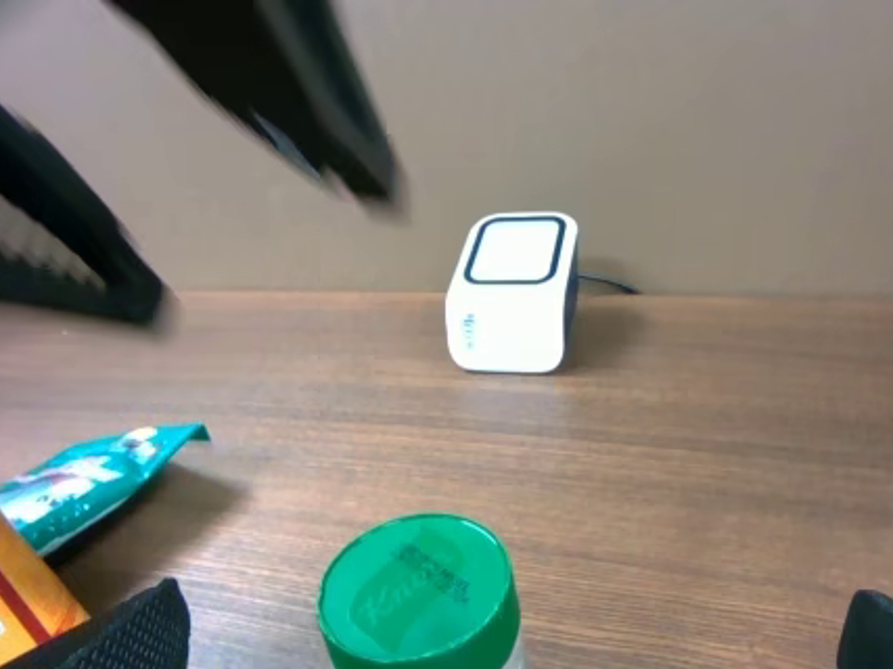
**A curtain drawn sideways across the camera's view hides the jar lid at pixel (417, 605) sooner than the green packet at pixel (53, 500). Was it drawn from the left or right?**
right

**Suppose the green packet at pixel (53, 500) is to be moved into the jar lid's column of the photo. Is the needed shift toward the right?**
yes

